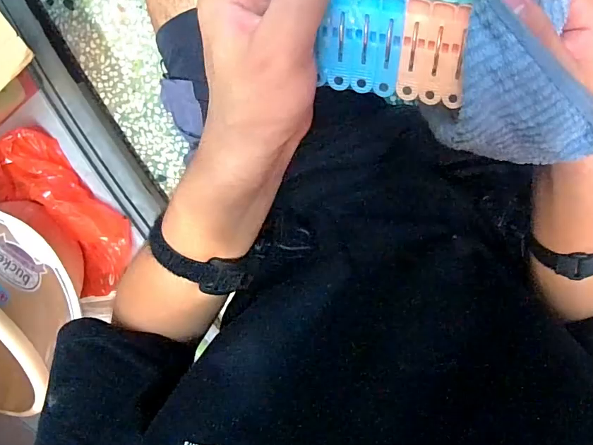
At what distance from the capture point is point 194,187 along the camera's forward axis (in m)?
0.247

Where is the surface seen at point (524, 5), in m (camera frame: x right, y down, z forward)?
(0.104, -0.093, 0.156)

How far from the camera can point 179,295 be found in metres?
0.309

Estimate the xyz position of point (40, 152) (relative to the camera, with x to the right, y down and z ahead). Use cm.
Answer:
(-43.4, -11.4, 64.0)

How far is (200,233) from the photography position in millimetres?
268

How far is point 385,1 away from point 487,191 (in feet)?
0.690

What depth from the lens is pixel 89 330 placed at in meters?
0.304

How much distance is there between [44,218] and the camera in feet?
2.265

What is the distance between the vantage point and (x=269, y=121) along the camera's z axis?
20.1cm

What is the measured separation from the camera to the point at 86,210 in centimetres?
69.0

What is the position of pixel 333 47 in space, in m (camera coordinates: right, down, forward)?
(0.021, -0.090, 0.213)

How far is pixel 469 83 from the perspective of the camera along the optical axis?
0.183 meters

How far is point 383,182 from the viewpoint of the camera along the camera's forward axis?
1.169 feet
